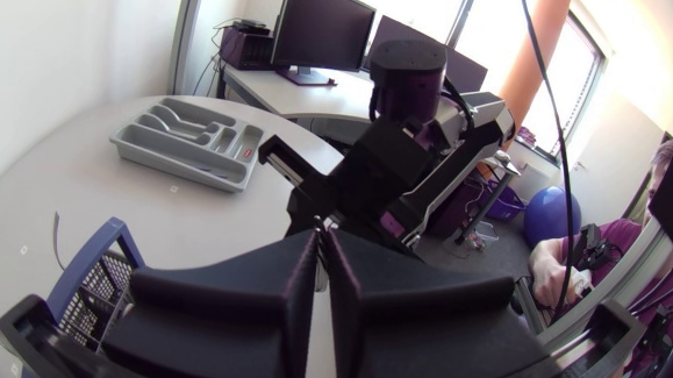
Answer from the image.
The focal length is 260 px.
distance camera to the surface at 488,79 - 2.05 m
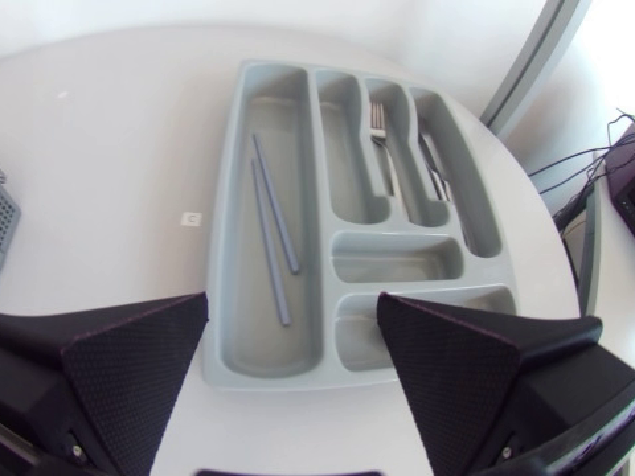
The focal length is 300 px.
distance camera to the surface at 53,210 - 0.23 m
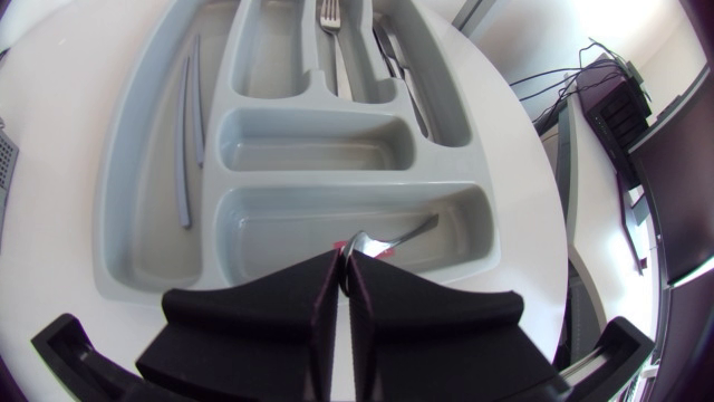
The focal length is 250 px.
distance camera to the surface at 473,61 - 0.33 m
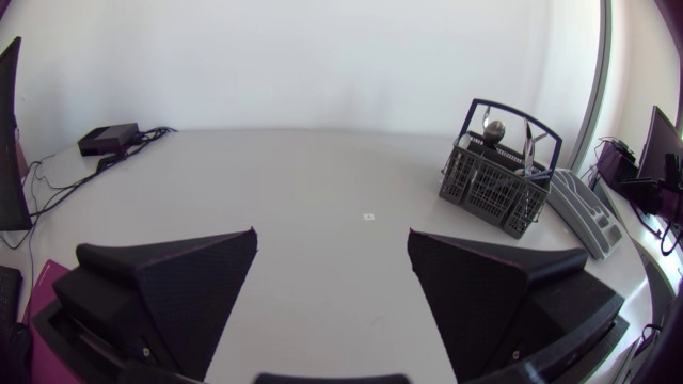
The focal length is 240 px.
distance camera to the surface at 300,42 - 0.58 m
